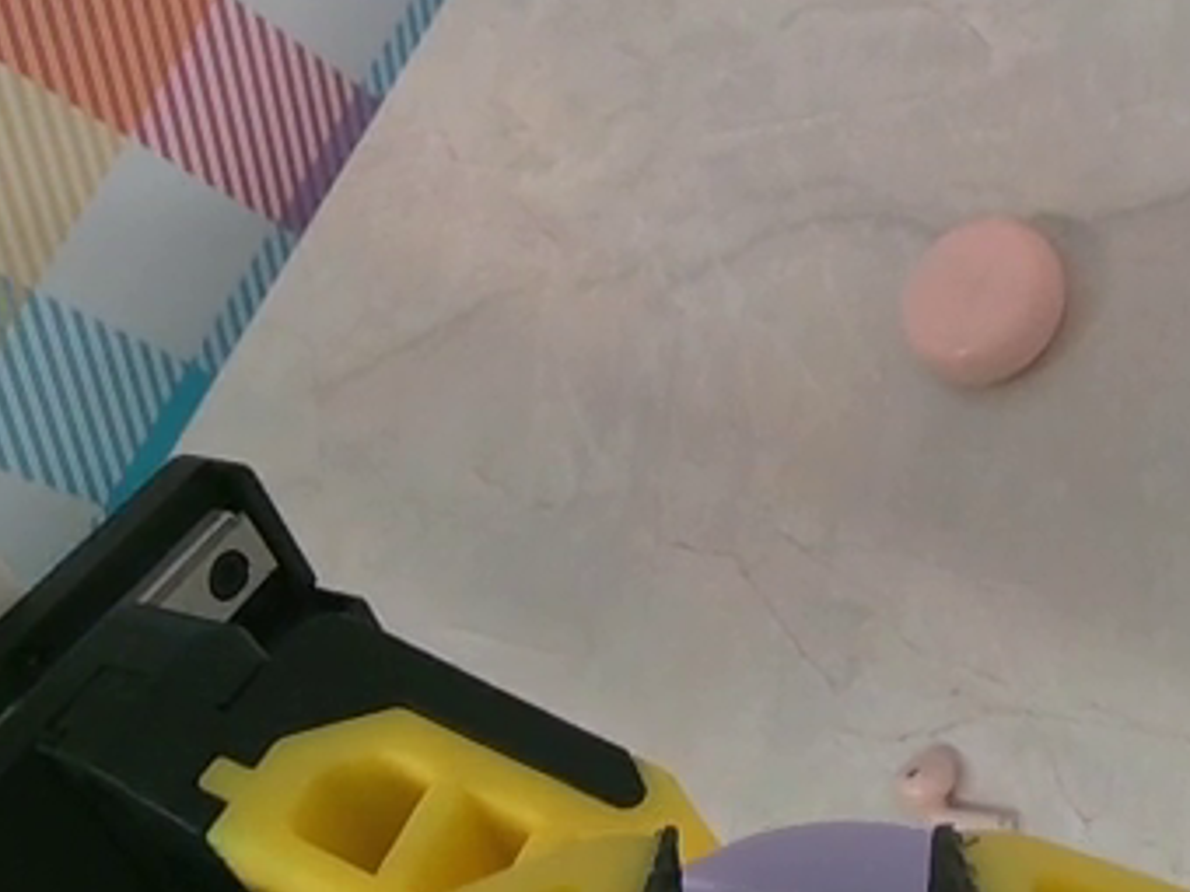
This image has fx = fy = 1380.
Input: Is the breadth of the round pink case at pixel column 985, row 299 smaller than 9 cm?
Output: Yes
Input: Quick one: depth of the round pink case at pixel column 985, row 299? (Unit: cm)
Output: About 38.3 cm
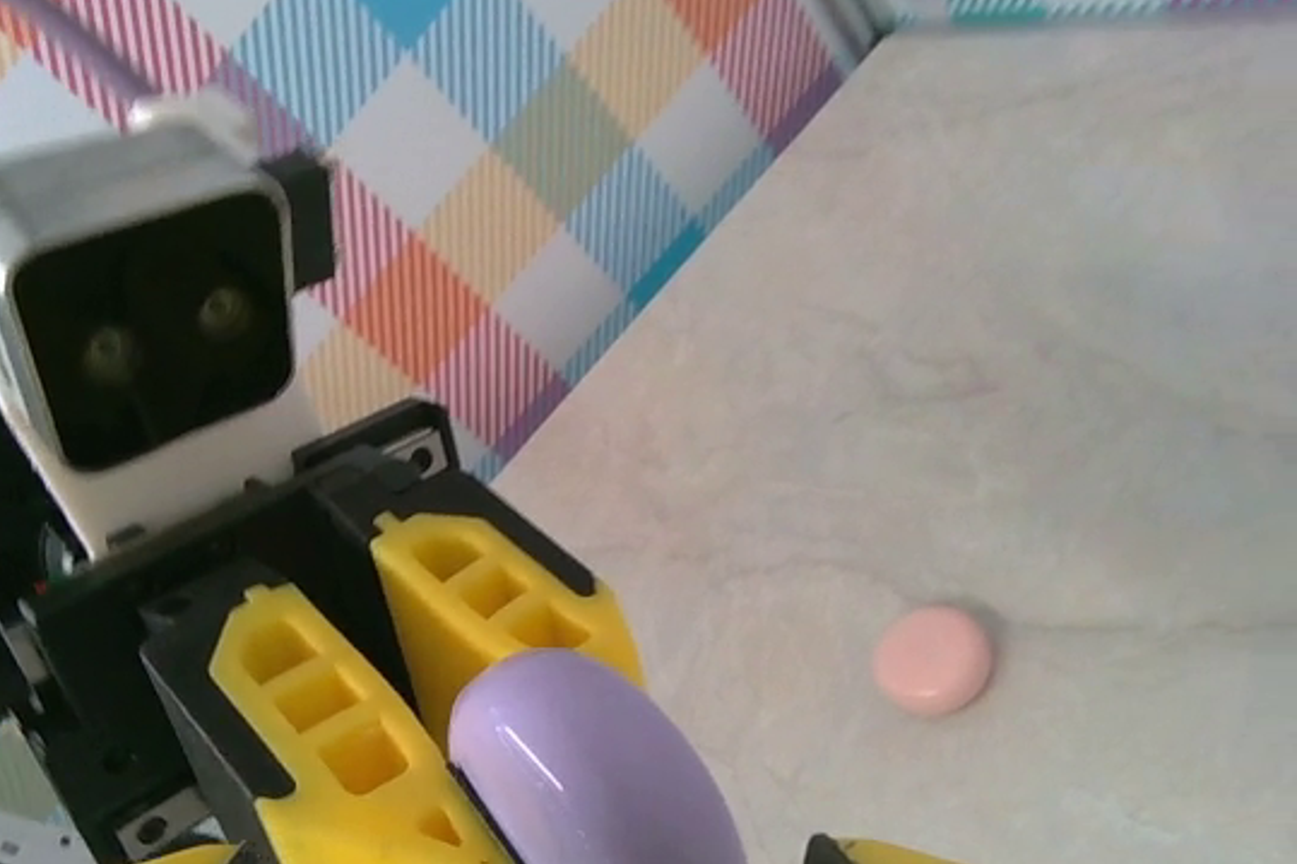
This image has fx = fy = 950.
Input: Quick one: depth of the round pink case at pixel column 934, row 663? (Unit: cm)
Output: About 40.0 cm
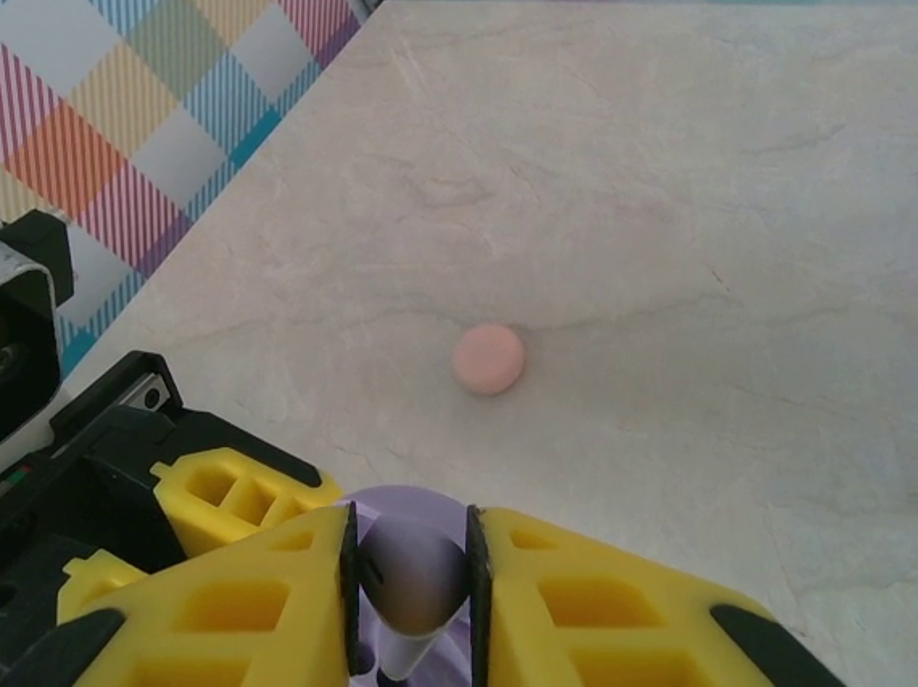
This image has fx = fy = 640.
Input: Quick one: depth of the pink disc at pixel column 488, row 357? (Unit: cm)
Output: About 41.7 cm
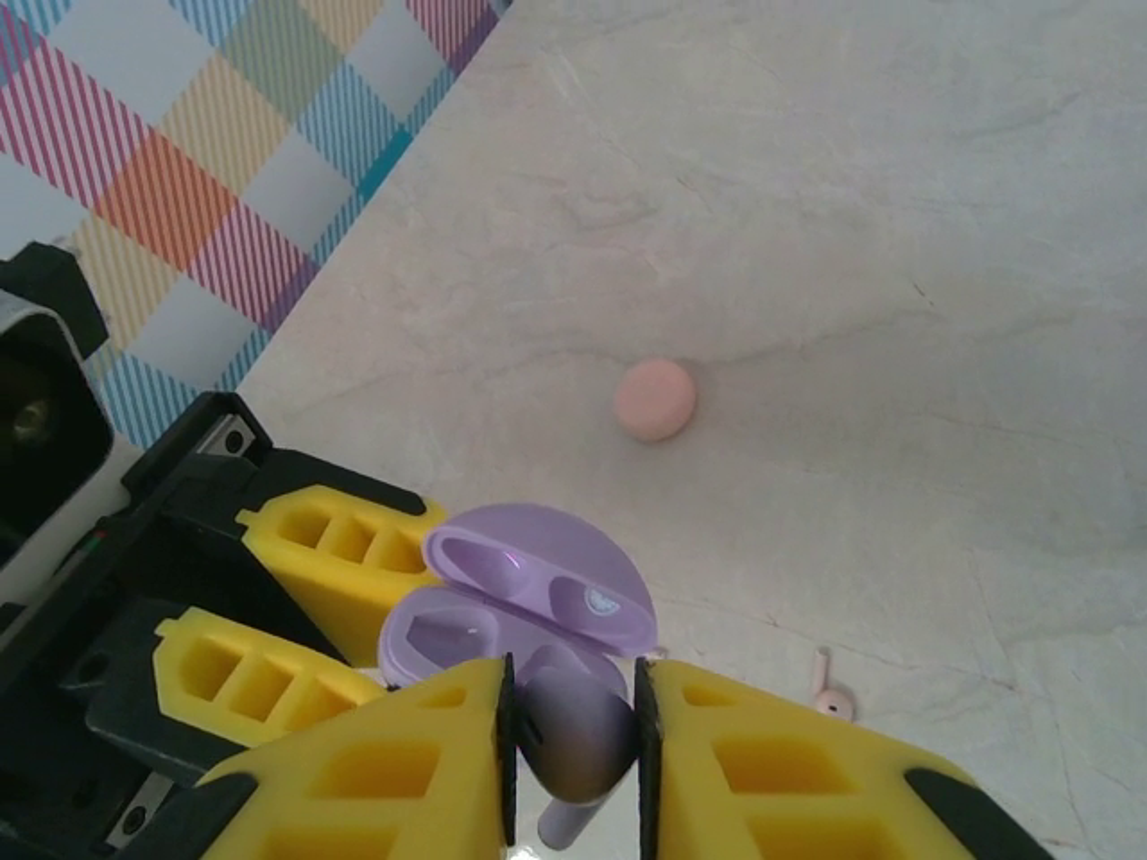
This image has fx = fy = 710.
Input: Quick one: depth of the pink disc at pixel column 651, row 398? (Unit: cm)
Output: About 40.5 cm
